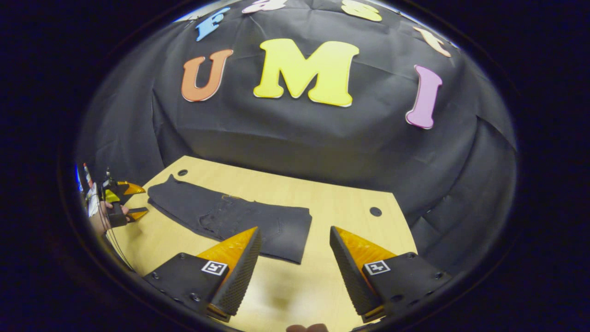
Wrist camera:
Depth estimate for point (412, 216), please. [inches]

27.1 inches

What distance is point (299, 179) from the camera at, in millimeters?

652 millimeters

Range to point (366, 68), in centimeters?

34.5 centimeters

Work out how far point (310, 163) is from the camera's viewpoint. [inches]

23.6 inches

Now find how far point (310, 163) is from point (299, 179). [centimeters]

10.2 centimeters

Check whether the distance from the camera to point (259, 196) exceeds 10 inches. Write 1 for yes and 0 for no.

1

